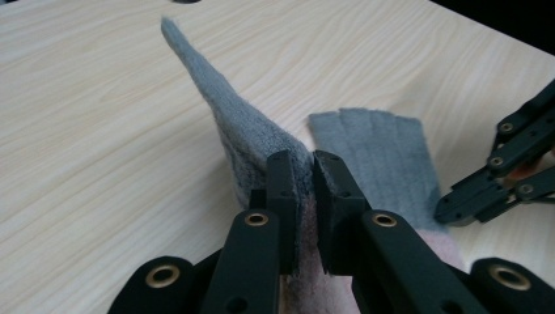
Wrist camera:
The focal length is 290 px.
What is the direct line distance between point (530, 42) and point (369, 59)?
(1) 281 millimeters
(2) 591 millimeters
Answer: 1
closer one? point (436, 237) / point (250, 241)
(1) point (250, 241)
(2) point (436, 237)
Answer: 1
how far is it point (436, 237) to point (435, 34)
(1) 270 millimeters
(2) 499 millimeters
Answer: 1
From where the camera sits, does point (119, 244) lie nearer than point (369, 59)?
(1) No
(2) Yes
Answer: 2
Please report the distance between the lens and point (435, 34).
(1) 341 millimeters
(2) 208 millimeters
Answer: 1
